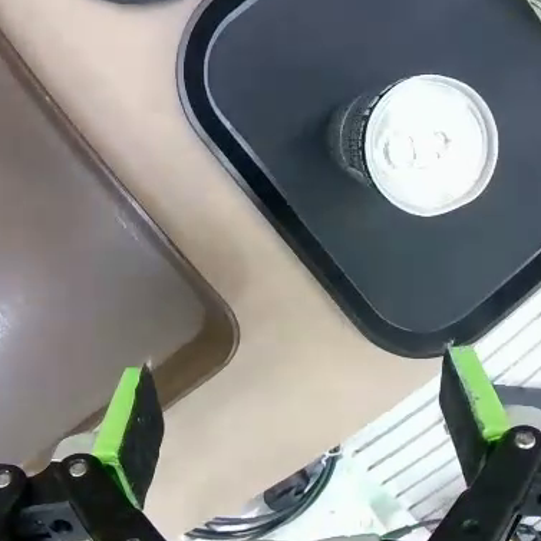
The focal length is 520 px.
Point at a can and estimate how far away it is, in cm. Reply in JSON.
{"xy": [421, 139], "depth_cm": 18.7}
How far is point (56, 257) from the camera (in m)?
0.302
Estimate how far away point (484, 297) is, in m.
0.331
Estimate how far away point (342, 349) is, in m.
0.335
